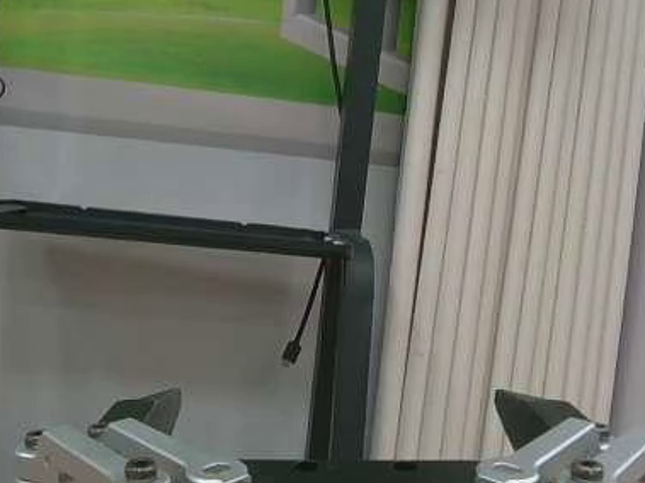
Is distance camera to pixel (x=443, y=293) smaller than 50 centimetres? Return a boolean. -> false
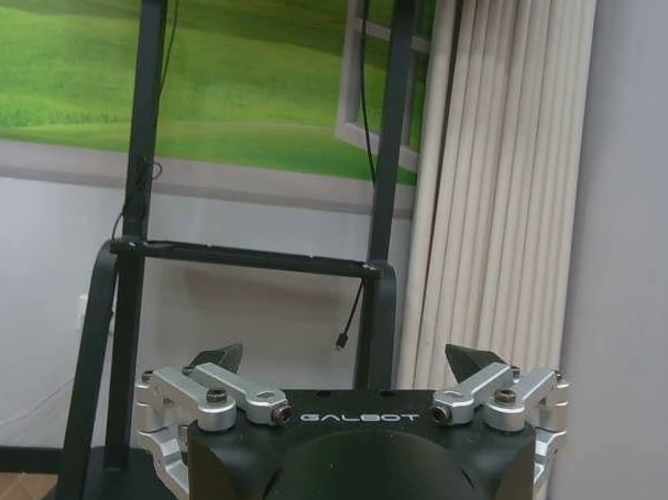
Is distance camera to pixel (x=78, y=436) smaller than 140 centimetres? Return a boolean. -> true
